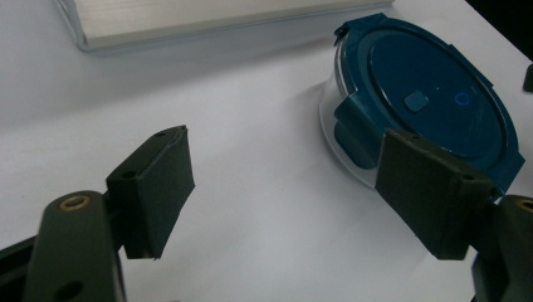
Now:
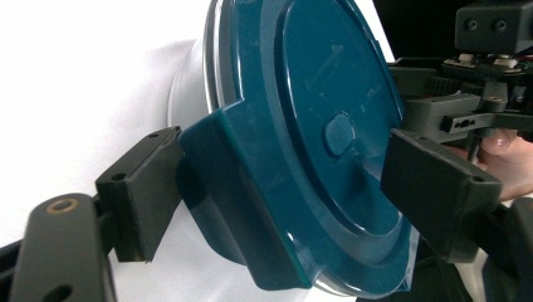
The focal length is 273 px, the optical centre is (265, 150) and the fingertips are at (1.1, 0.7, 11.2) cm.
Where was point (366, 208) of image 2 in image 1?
[445, 140]
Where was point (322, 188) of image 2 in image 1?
[408, 127]
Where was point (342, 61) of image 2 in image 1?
[414, 66]
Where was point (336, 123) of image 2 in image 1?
[412, 96]
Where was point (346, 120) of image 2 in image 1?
[420, 94]
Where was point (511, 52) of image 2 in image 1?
out of view
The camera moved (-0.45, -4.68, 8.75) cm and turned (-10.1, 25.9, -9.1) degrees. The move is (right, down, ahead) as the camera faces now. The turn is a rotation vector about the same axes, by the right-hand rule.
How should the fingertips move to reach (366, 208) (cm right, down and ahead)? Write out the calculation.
Same point in image 1: (445, 140)
Lens distortion: small
With the camera's turn undone = (445, 140) rotated by (10.1, -25.9, 9.1) degrees = (305, 112)
Parallax in y = 112 - 208 = -96 px
Pixels from centre = 112 - 150 = -38 px
Depth = (focal length × move down - pixels from centre × move ahead) / parallax = (273 × (-4.68) - (-38) × 8.75) / (-96) = (-1277.64 - (-332.5)) / (-96) = -945.14 / (-96) = 9.8 cm
Right of the camera = (x - centre x) × depth / focal length = (366 - 265) × 9.8 / 273 = 3.6 cm
Down from the camera = (y - centre y) × depth / focal length = (208 - 150) × 9.8 / 273 = 2.1 cm
From the fingertips = (right, down, depth) - fingertips = (3.6, 2.1, 9.8) - (1.1, 0.7, 11.2) = (2.5, 1.4, -1.4) cm
Between the fingers? maybe
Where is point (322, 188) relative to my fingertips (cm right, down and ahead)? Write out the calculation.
Same point in image 1: (408, 127)
Lens distortion: small
With the camera's turn undone = (408, 127) rotated by (10.1, -25.9, 9.1) degrees = (280, 94)
Parallax in y = 94 - 188 = -94 px
Pixels from centre = 94 - 150 = -56 px
Depth = (focal length × move down - pixels from centre × move ahead) / parallax = (273 × (-4.68) - (-56) × 8.75) / (-94) = (-1277.64 - (-490)) / (-94) = -787.64 / (-94) = 8.4 cm
Right of the camera = (x - centre x) × depth / focal length = (322 - 265) × 8.4 / 273 = 1.8 cm
Down from the camera = (y - centre y) × depth / focal length = (188 - 150) × 8.4 / 273 = 1.2 cm
From the fingertips = (right, down, depth) - fingertips = (1.8, 1.2, 8.4) - (1.1, 0.7, 11.2) = (0.7, 0.5, -2.8) cm
Between the fingers? maybe
